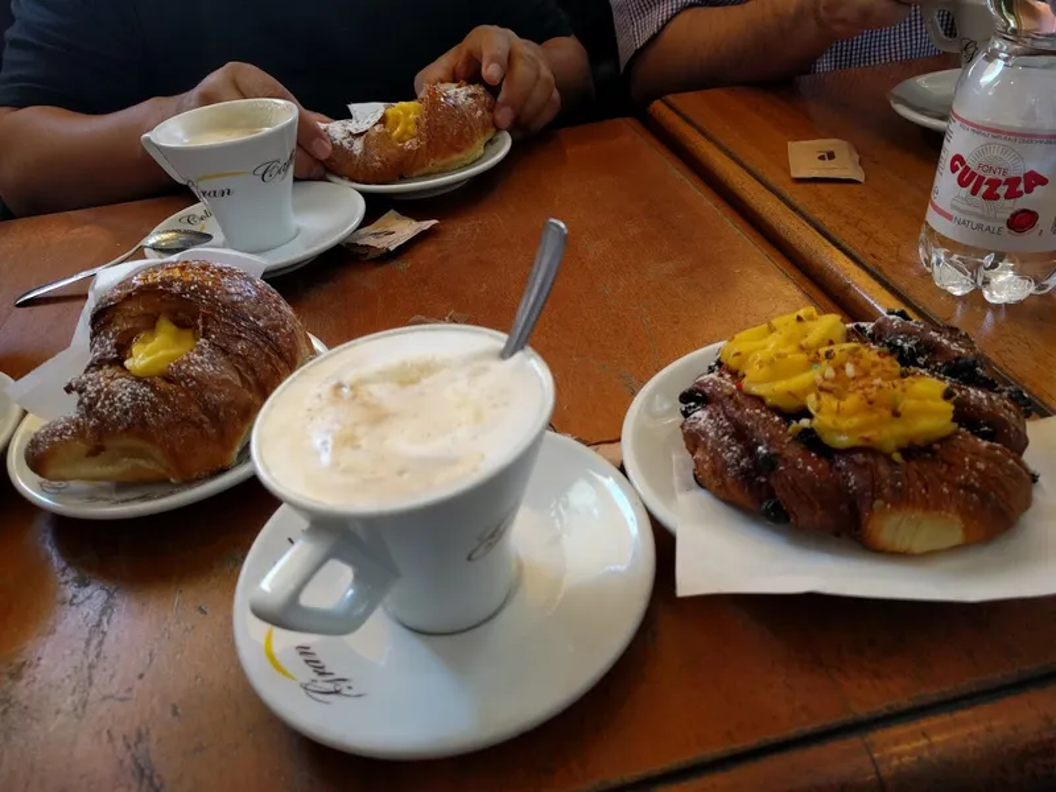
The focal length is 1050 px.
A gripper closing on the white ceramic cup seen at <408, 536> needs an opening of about 9.4 centimetres.
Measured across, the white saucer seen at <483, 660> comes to 13.7 centimetres.
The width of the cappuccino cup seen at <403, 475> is 8.6 centimetres.
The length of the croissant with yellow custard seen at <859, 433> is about 12.9 centimetres.
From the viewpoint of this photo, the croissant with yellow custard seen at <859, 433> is 37.6 centimetres away.
